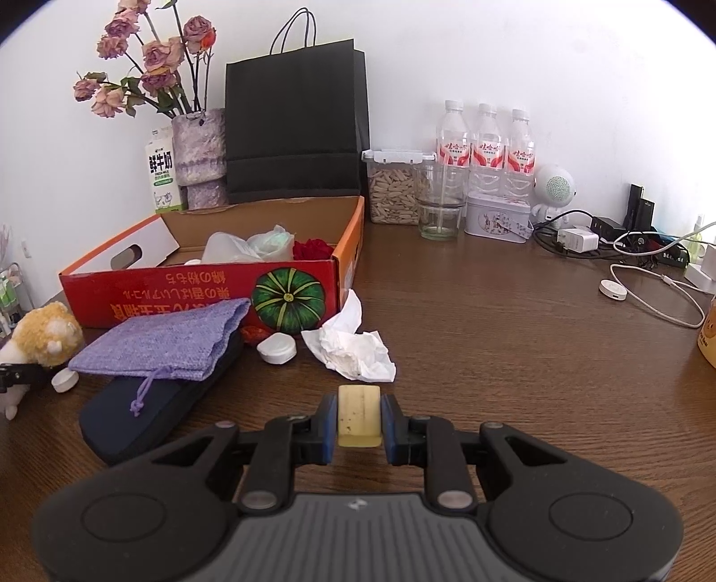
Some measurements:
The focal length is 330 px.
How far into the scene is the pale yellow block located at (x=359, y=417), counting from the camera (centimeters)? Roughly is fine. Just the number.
12
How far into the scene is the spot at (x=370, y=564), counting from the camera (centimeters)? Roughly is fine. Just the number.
4
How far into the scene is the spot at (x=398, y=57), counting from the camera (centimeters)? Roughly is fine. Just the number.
46
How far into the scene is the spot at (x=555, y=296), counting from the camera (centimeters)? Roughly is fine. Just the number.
33
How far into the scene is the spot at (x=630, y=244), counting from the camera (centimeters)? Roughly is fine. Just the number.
47
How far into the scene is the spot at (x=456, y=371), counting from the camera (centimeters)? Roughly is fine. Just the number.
23
